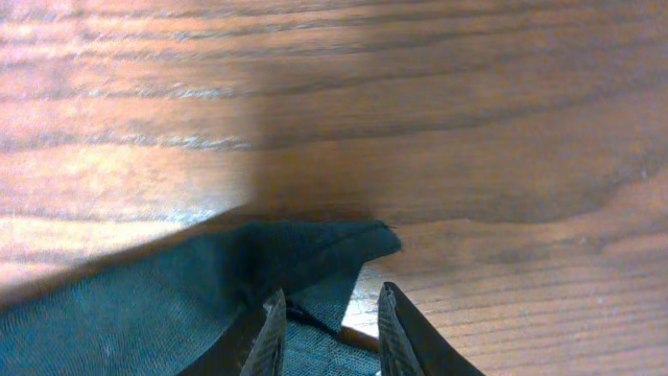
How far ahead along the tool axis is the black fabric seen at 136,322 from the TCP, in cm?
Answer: 1.0 cm
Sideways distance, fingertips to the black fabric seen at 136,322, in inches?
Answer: 2.5 in left
